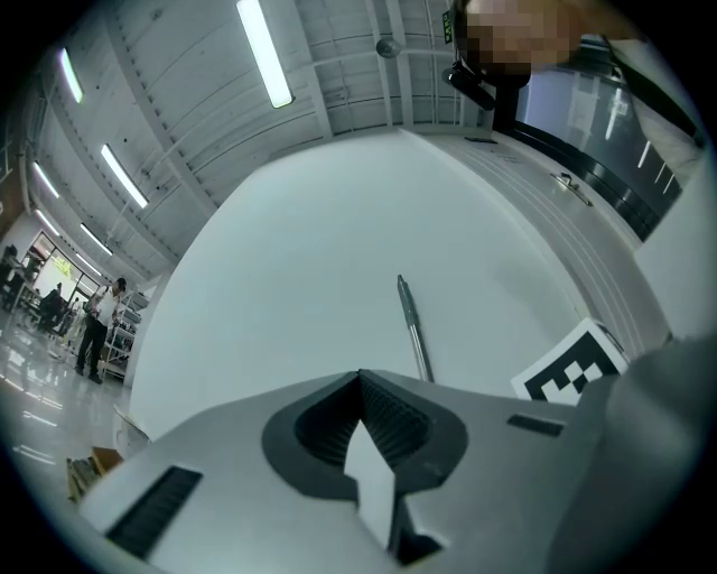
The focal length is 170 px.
> What is the distance between the camera and the surface at x=255, y=227?
A: 9.8 cm
B: 61.2 cm
C: 33.2 cm
D: 18.0 cm
B
> Depth ordering question: the surface at x=236, y=161 in front of the surface at x=418, y=284 relative to the camera?
A: No
B: Yes
A
> How much further from the lens than the surface at x=263, y=335 is the surface at x=416, y=242?
A: 13.6 cm
B: 6.7 cm
C: 9.6 cm
D: 19.4 cm
B
